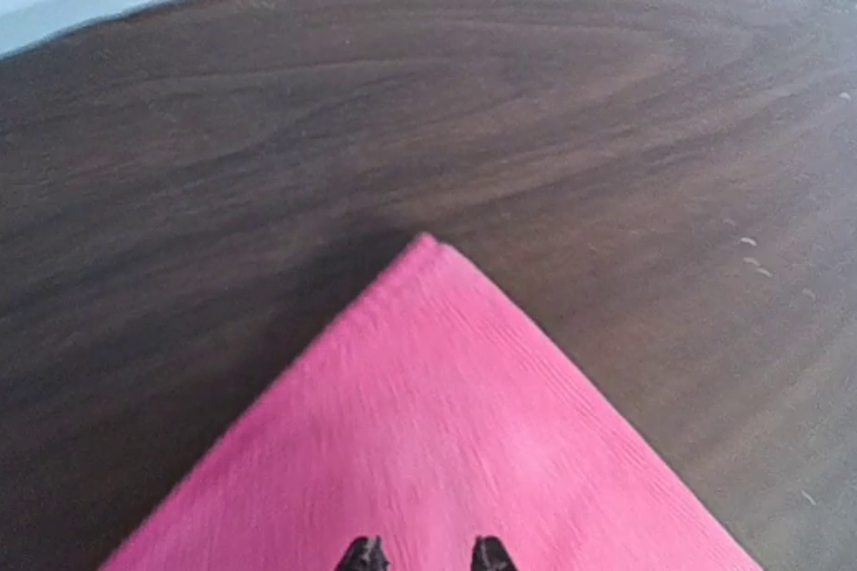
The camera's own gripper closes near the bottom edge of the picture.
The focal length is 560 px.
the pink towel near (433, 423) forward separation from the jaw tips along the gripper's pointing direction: 0.037 metres
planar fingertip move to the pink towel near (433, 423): 0.002 metres to the right / 0.004 metres up
